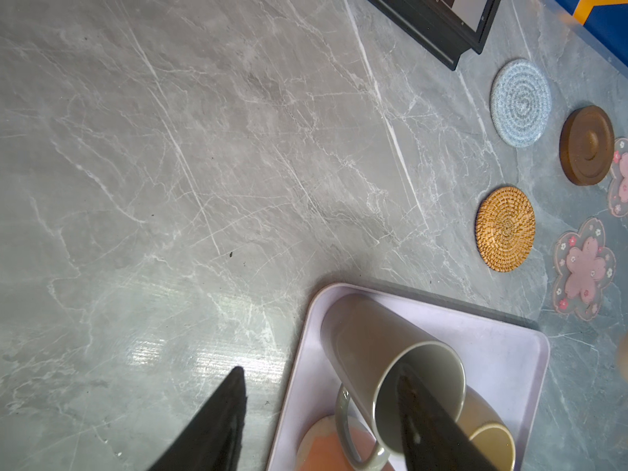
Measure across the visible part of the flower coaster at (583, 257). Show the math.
Actual span: about 14.9 cm
Opposite edges: (582, 319), (586, 221)
Apparent span = sqrt((586 - 582)^2 + (319 - 221)^2) = 98 px
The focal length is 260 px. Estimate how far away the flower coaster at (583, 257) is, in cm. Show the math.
Distance = focal length * actual span / apparent span = 260 * 14.9 / 98 = 39.5 cm
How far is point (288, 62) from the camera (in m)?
0.257
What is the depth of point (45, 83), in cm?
20.1
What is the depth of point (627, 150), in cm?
43.3
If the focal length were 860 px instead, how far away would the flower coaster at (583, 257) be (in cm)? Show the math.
Distance = focal length * actual span / apparent span = 860 * 14.9 / 98 = 130.8 cm
